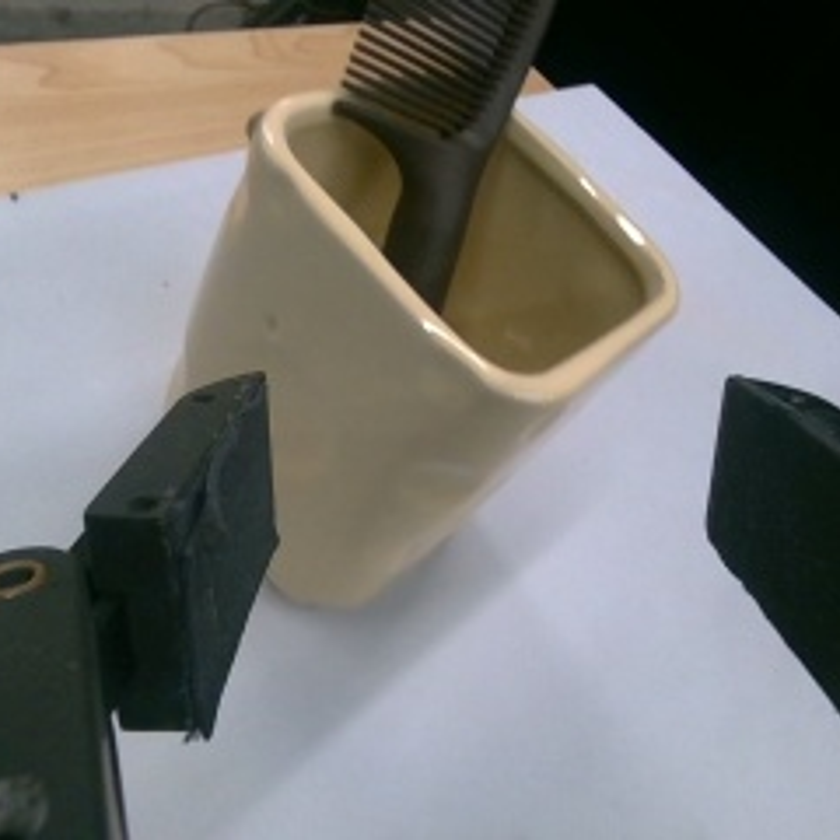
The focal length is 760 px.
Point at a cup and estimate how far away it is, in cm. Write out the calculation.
Position in the image: (418, 393)
Opposite edges: (239, 187), (512, 463)
Span in the image = √((512 - 239)² + (463 - 187)²) = 388 px
Physical span ≈ 7.6 cm
Distance = focal length · physical span / span in the image = 760 · 7.6 / 388 = 14.9 cm
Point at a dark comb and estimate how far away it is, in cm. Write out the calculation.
Position in the image: (446, 50)
Opposite edges: (341, 98), (489, 154)
Span in the image = √((489 - 341)² + (154 - 98)²) = 158 px
Physical span ≈ 3.7 cm
Distance = focal length · physical span / span in the image = 760 · 3.7 / 158 = 17.8 cm
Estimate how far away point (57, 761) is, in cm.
5.0
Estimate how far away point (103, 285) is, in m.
0.245
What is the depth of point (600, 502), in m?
0.286
